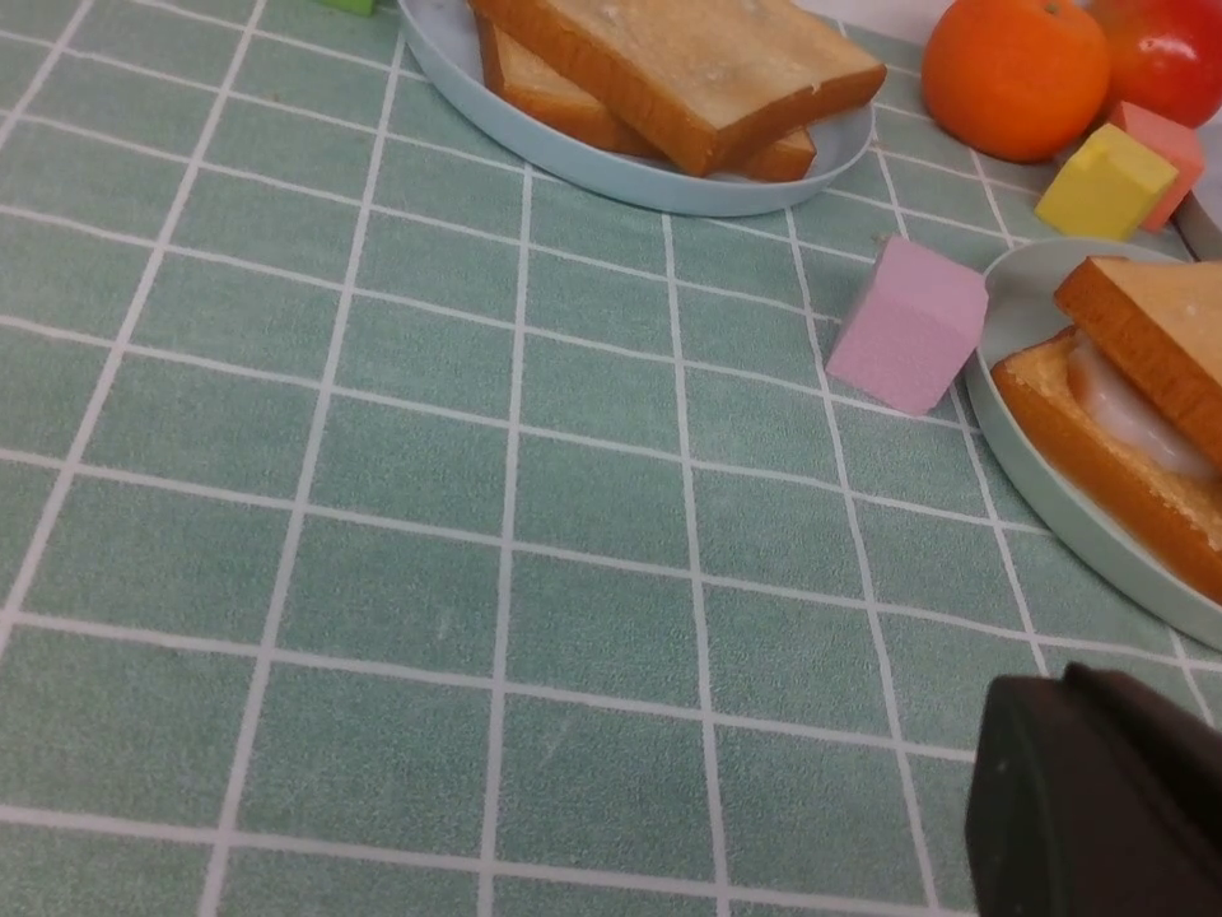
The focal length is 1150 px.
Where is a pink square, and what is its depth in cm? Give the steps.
Pixel: (914, 326)
Edge pixels: (876, 399), (950, 260)
Apparent size = sqrt((950 - 876)^2 + (399 - 260)^2) = 157 px
Real size ≈ 4.8 cm
Distance from the camera = focal length * real size / apparent size = 1150 * 4.8 / 157 = 35.2 cm
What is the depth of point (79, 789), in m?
0.204
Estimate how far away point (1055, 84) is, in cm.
48.4
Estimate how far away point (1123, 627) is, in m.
0.323
